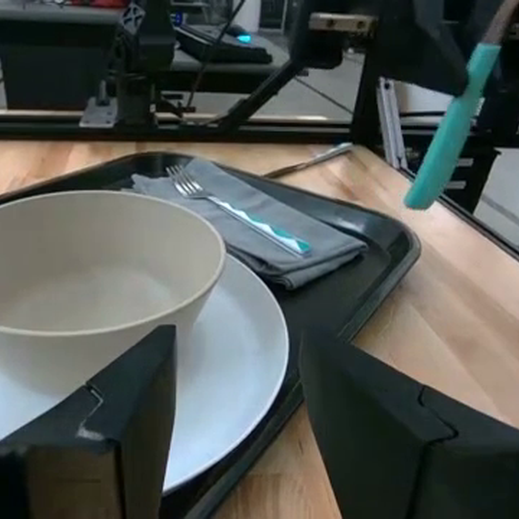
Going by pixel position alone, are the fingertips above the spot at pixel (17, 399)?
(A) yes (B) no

(A) yes

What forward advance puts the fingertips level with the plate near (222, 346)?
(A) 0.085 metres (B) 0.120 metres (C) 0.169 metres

(C) 0.169 metres

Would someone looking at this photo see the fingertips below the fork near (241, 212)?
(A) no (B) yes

(B) yes

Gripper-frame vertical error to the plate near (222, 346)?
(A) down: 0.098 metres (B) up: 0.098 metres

(A) down: 0.098 metres

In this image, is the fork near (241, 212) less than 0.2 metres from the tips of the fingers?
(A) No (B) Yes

(A) No

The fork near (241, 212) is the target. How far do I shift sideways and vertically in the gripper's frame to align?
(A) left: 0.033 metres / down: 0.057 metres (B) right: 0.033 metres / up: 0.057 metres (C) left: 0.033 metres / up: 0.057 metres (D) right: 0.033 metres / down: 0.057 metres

(D) right: 0.033 metres / down: 0.057 metres

